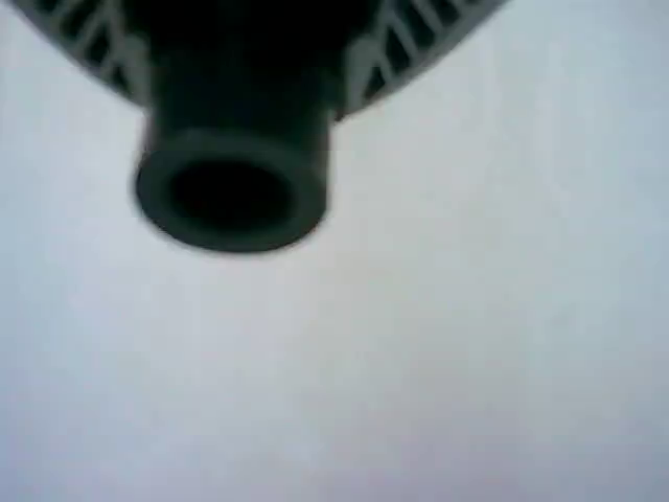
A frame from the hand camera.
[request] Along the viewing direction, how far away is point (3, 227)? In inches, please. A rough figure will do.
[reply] It's 11 in away.
